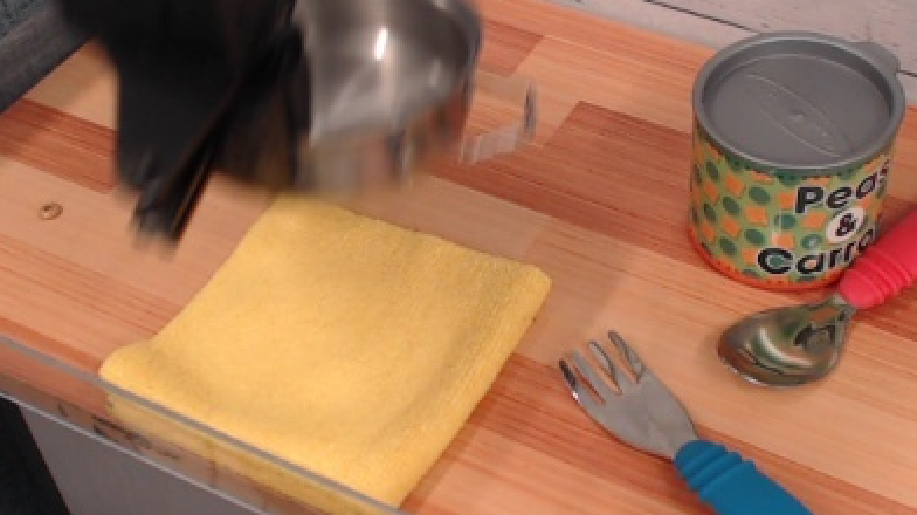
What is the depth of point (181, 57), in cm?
34.0
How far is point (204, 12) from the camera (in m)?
0.326
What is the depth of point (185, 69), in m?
0.339
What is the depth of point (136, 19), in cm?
33.5
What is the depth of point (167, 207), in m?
0.341
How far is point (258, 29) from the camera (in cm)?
34.6
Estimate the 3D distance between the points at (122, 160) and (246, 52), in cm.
4.0
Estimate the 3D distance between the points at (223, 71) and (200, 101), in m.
0.010
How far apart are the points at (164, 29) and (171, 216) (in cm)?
4.4
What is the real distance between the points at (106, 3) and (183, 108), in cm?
3.0
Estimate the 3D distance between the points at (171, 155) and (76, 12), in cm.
4.6
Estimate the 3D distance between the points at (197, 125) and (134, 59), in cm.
2.5
